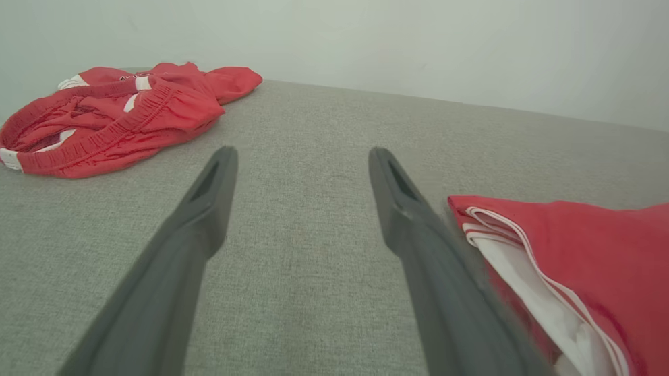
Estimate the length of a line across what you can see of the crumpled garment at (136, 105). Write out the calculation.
True span: about 26.9 cm
Edges: (2, 163), (228, 66)
Apparent span = sqrt((228 - 2)^2 + (163 - 66)^2) = 246 px
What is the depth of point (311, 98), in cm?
43.7
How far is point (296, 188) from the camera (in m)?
0.276
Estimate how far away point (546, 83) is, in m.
0.678
